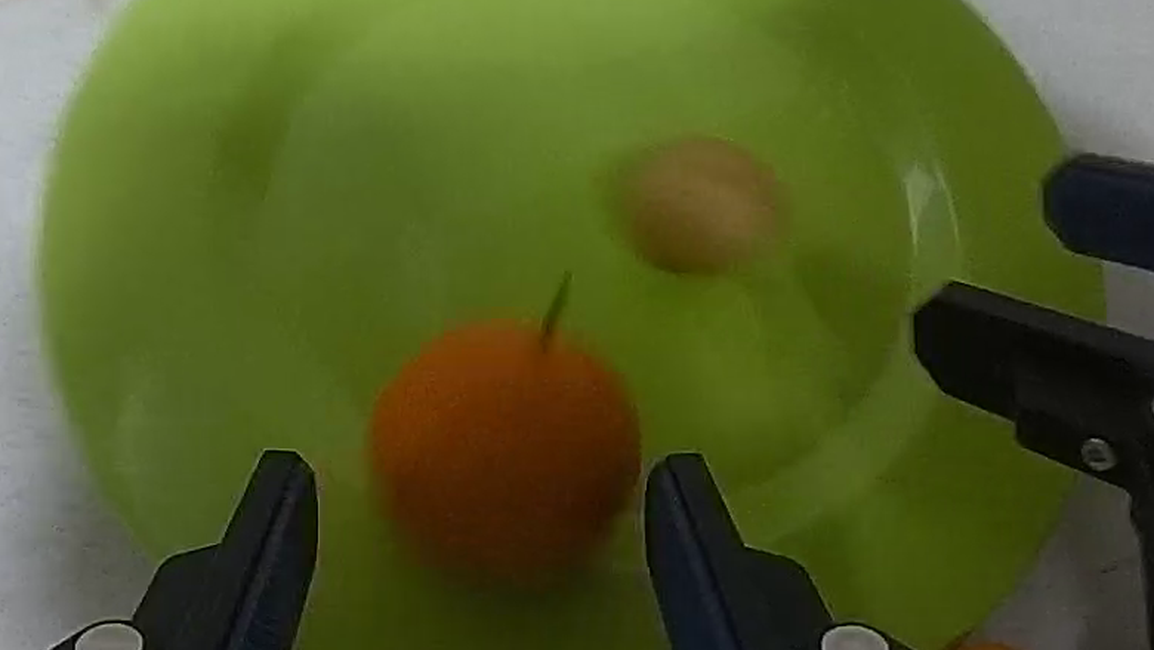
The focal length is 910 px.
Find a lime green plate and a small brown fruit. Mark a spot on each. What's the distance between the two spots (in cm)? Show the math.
Lime green plate: at (194, 128), depth ≈ 17.5 cm
Small brown fruit: at (699, 205), depth ≈ 17.1 cm
Difference in the image plane ≈ 10.1 cm
Depth difference = 17.5 - 17.1 = 0.4 cm
Distance = √(difference in the image plane² + depth difference²) = √(10.1² + 0.4²) = 10.1 cm
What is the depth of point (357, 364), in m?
0.16
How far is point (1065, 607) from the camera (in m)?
0.14
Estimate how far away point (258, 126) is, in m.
0.18
